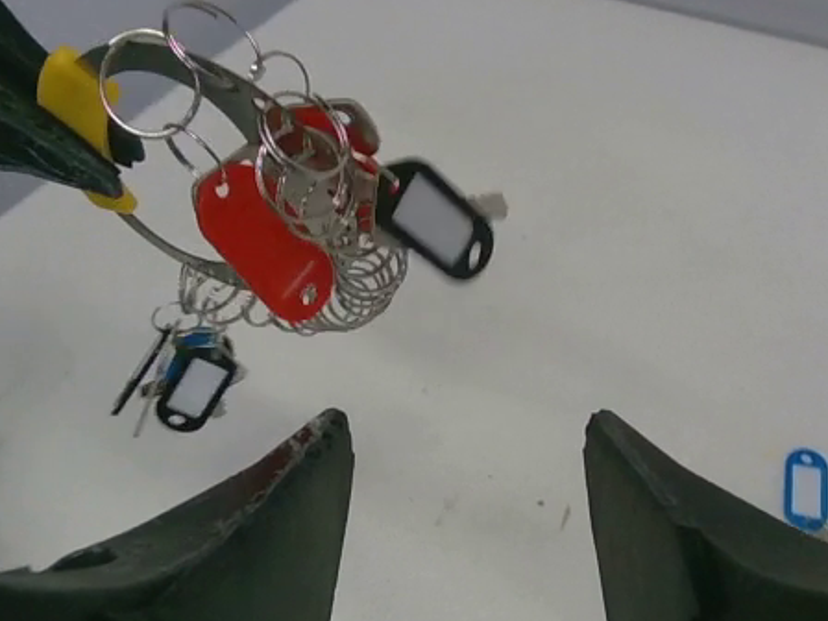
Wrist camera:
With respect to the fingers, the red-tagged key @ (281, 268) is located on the left.
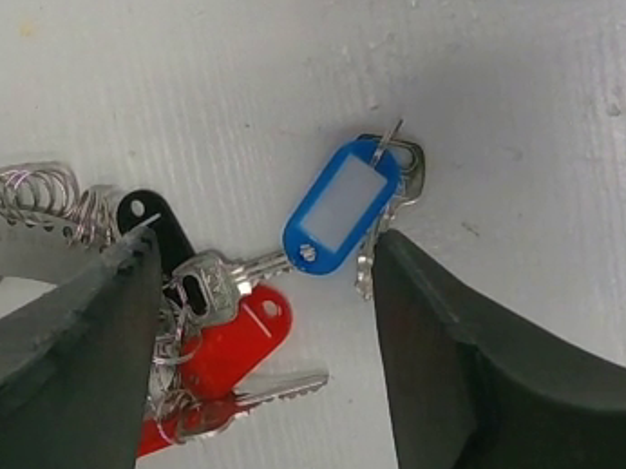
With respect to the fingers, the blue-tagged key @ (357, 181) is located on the right.
